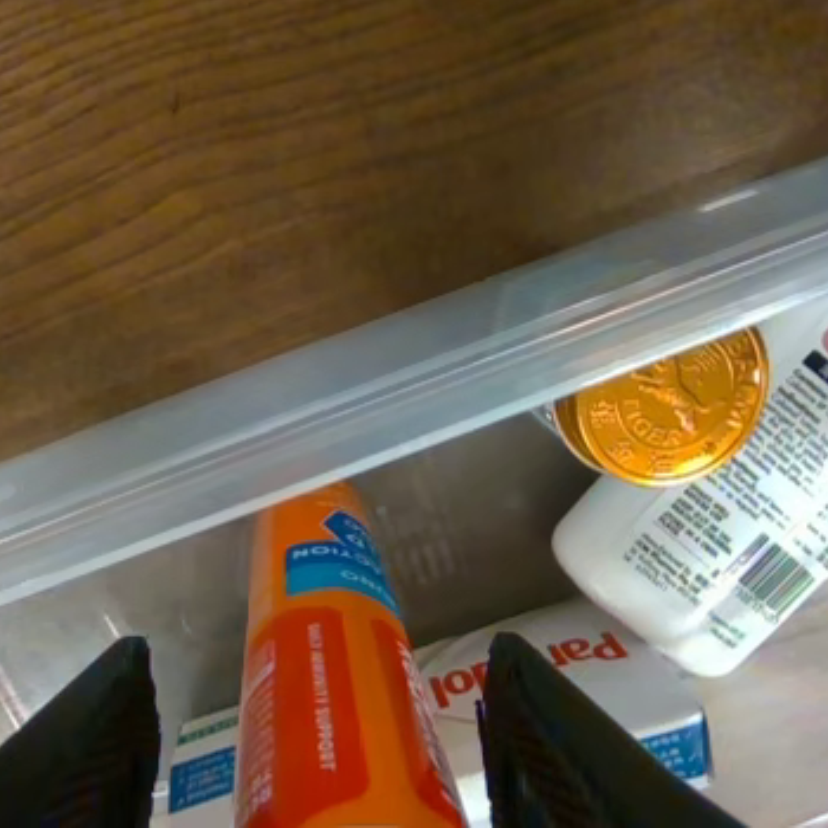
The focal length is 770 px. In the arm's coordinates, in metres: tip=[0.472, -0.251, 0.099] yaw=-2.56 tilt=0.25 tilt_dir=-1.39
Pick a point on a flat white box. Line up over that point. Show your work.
Flat white box: pixel (625, 680)
Going straight down, the gripper lands at: (282, 442)
Error right in the image ≈ 0.076 m
Error up in the image ≈ -0.045 m
Image right, in the arm's axes = (cos(yaw), sin(yaw)) = (cos(-2.56), sin(-2.56)) = (-0.836, -0.549)
Image up, in the arm's axes = (-sin(yaw), cos(yaw)) = (0.549, -0.836)
Move = error right × image right + error up × image up = 0.076 × (-0.836, -0.549) + (-0.045) × (0.549, -0.836) = (-0.088, -0.004) m
New position = tip + move = (0.472, -0.251) + (-0.088, -0.004) = (0.384, -0.255) m
Length of the move = √((-0.088)² + (-0.004)²) = 0.088 m
Lined up before the move (within 0.02 m)? 0.088 ≥ 0.02, so no
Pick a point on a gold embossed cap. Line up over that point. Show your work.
Gold embossed cap: pixel (661, 415)
Going straight down, the gripper lands at: (282, 442)
Error right in the image ≈ 0.071 m
Error up in the image ≈ 0.019 m
Image right, in the arm's axes = (cos(yaw), sin(yaw)) = (cos(-2.56), sin(-2.56)) = (-0.836, -0.549)
Image up, in the arm's axes = (-sin(yaw), cos(yaw)) = (0.549, -0.836)
Move = error right × image right + error up × image up = 0.071 × (-0.836, -0.549) + 0.019 × (0.549, -0.836) = (-0.049, -0.055) m
New position = tip + move = (0.472, -0.251) + (-0.049, -0.055) = (0.423, -0.306) m
Length of the move = √((-0.049)² + (-0.055)²) = 0.074 m
Lined up before the move (within 0.02 m)? 0.074 ≥ 0.02, so no
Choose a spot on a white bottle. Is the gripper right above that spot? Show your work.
White bottle: pixel (774, 509)
Going straight down, the gripper lands at: (282, 442)
Error right in the image ≈ 0.111 m
Error up in the image ≈ -0.007 m
Image right, in the arm's axes = (cos(yaw), sin(yaw)) = (cos(-2.56), sin(-2.56)) = (-0.836, -0.549)
Image up, in the arm's axes = (-sin(yaw), cos(yaw)) = (0.549, -0.836)
Move = error right × image right + error up × image up = 0.111 × (-0.836, -0.549) + (-0.007) × (0.549, -0.836) = (-0.097, -0.055) m
New position = tip + move = (0.472, -0.251) + (-0.097, -0.055) = (0.375, -0.306) m
Length of the move = √((-0.097)² + (-0.055)²) = 0.112 m
Lined up (within 0.02 m)? 0.112 ≥ 0.02, so no
